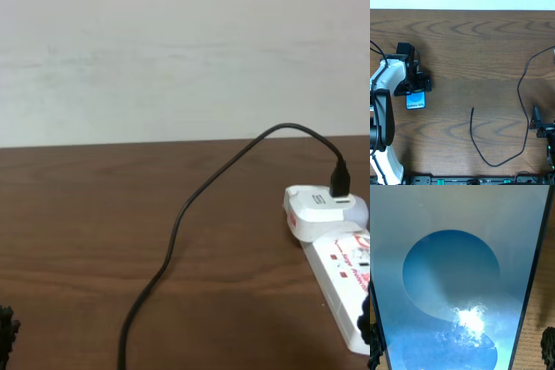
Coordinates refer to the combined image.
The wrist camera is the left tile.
How far must you still advance to be level with the socket at (346, 267), in mm? Roughly is fine. Just the number.
Answer:
181
How far ahead of the fingertips is the charger at (154, 277), measured along the gripper's pointing direction, in mm? Roughly is fine. Just the number.
Answer:
203
What's the lateral misalignment of the socket at (346, 267) relative to the jaws, in mm? Roughly is fine. Just the number. Count right as positive.
Answer:
+149
How far must I translate sideways so my jaws align with the charger at (154, 277), in mm? Roughly is fine. Just the number. Use signs: + is right.
Answer:
-20
